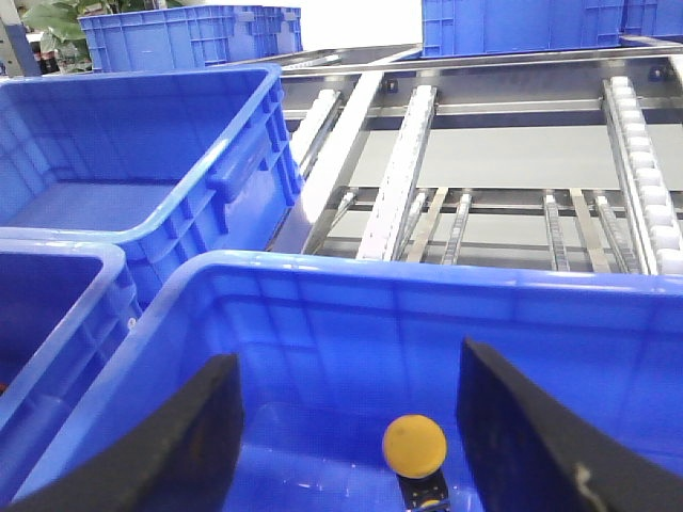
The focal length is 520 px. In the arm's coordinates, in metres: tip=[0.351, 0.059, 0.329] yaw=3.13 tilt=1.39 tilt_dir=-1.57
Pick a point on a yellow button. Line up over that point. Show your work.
Yellow button: at (414, 446)
Where the gripper would land: below the picture
Offset right in the picture ~ 0.023 m
Offset up in the picture ~ 0.130 m
Picture right, in the arm's axes = (cos(yaw), sin(yaw)) = (cos(3.13), sin(3.13)) = (-1.000, 0.012)
Picture up, in the arm's axes = (-sin(yaw), cos(yaw)) = (-0.012, -1.000)
Move = offset right * picture right + offset up * picture up = 0.023 * (-1.000, 0.012) + 0.130 * (-0.012, -1.000) = (-0.025, -0.130) m
Goal = tip + move = (0.351, 0.059) + (-0.025, -0.130) = (0.326, -0.071) m
Length of the move = sqrt((-0.025)**2 + (-0.130)**2) = 0.132 m
Lined up already (within 0.02 m)? 0.132 >= 0.02, so no
